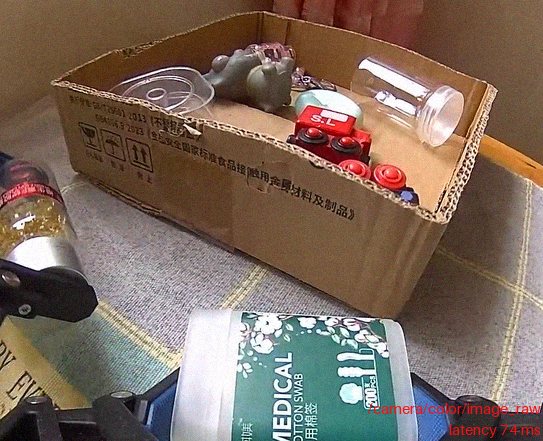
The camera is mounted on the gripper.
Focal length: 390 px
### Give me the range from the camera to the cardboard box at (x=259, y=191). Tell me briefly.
Approximately 18.6 centimetres.

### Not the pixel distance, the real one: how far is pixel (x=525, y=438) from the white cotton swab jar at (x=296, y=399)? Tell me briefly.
~6.7 centimetres

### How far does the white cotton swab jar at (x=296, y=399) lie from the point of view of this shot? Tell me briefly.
I'd estimate 10.9 centimetres.

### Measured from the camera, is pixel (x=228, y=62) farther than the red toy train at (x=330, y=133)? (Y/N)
Y

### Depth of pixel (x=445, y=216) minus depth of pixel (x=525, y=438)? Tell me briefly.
About 8.0 centimetres.

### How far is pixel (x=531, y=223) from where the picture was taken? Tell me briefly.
I'd estimate 28.0 centimetres.

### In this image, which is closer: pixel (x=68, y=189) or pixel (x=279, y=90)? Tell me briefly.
Going with pixel (x=68, y=189).

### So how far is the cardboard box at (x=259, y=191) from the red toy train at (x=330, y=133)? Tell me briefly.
Somewhere around 8.7 centimetres.

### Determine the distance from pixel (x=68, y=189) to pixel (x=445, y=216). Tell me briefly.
That's roughly 24.5 centimetres.

